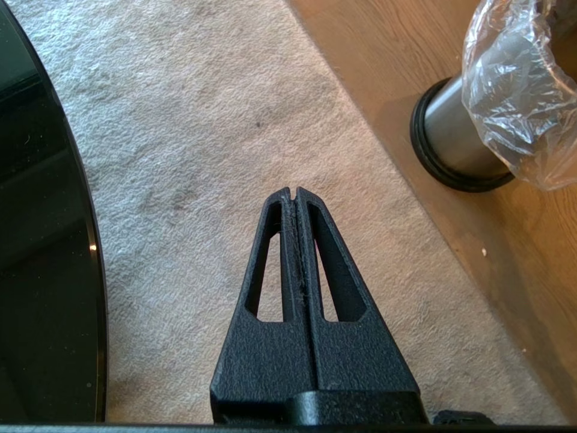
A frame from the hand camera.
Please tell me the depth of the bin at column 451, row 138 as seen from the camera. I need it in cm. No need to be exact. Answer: 70 centimetres
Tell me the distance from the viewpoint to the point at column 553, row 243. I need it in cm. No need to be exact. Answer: 76 centimetres
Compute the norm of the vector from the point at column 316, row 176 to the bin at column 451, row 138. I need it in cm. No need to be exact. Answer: 24 centimetres
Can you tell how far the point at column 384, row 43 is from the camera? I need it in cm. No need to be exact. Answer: 81 centimetres
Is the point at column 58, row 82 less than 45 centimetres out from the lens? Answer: no
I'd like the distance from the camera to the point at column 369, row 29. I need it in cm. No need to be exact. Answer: 82 centimetres
